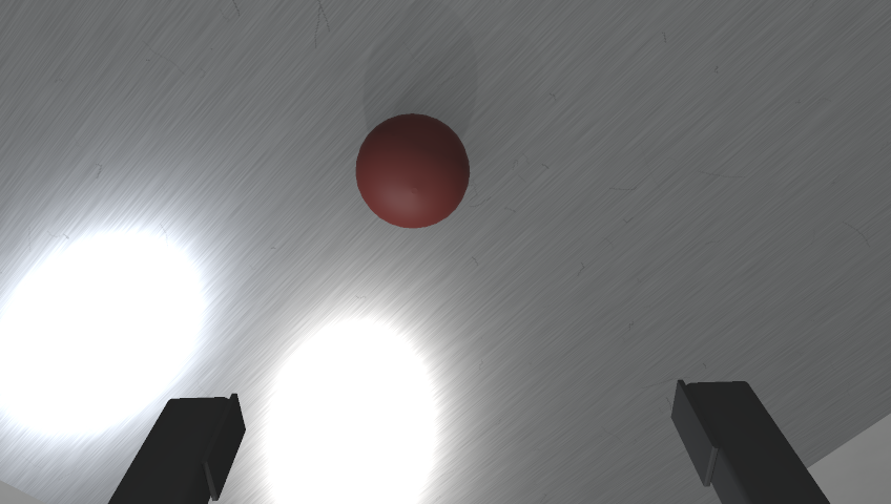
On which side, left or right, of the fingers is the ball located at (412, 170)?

Left, judging by the image.

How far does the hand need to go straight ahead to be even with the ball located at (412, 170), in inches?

Close to 3.8 inches.

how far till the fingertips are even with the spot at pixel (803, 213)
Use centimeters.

Close to 14.5 centimeters.

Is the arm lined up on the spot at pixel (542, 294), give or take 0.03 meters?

No.

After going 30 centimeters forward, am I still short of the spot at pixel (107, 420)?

No.

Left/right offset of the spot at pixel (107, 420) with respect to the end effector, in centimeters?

Just about 15.3 centimeters to the left.

